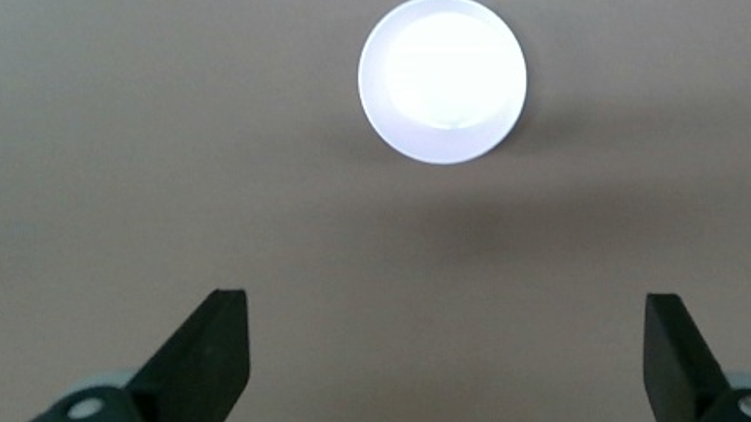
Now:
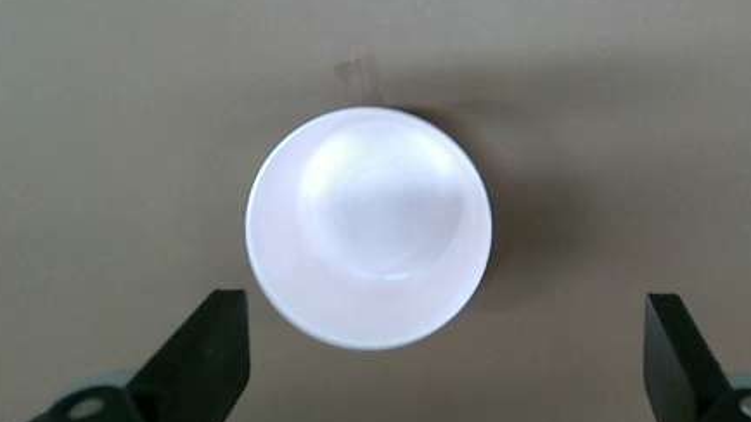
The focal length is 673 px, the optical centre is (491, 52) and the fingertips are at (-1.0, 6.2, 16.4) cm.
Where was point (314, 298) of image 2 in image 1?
[398, 130]
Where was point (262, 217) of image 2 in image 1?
[369, 70]
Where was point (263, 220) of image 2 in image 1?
[369, 73]
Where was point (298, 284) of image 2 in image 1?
[390, 120]
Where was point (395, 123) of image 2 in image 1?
[466, 14]
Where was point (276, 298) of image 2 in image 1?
[374, 125]
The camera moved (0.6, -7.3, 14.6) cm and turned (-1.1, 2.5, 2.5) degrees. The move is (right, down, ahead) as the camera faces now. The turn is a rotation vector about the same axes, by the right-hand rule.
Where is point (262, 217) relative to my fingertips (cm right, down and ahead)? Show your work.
Same point in image 1: (369, 70)
Lens distortion: small
With the camera's turn undone = (369, 70) rotated by (1.1, -2.5, -2.5) degrees = (339, 63)
Parallax in y = 63 − 217 = -154 px
Pixels from centre = 63 − 52 = 11 px
Depth = (focal length × move down − pixels from centre × move ahead) ÷ parallax = (673 × (-7.3) − 11 × 14.6) ÷ (-154) = (-4912.9 − 160.6) ÷ (-154) = -5073.5 ÷ (-154) = 32.9 cm
Right of the camera = (x − centre x) × depth ÷ focal length = (262 − 491) × 32.9 ÷ 673 = -11.2 cm
Down from the camera = (y − centre y) × depth ÷ focal length = (217 − 52) × 32.9 ÷ 673 = 8.1 cm
From the fingertips = (right, down, depth) − fingertips = (-11.2, 8.1, 32.9) − (-1.0, 6.2, 16.4) = (-10.2, 1.9, 16.5) cm
Between the fingers? no
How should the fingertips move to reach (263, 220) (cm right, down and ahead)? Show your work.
Same point in image 1: (369, 73)
Lens distortion: small
With the camera's turn undone = (369, 73) rotated by (1.1, -2.5, -2.5) degrees = (339, 66)
Parallax in y = 66 − 220 = -154 px
Pixels from centre = 66 − 52 = 14 px
Depth = (focal length × move down − pixels from centre × move ahead) ÷ parallax = (673 × (-7.3) − 14 × 14.6) ÷ (-154) = (-4912.9 − 204.4) ÷ (-154) = -5117.3 ÷ (-154) = 33.2 cm
Right of the camera = (x − centre x) × depth ÷ focal length = (263 − 491) × 33.2 ÷ 673 = -11.2 cm
Down from the camera = (y − centre y) × depth ÷ focal length = (220 − 52) × 33.2 ÷ 673 = 8.3 cm
From the fingertips = (right, down, depth) − fingertips = (-11.2, 8.3, 33.2) − (-1.0, 6.2, 16.4) = (-10.2, 2.1, 16.8) cm
Between the fingers? no
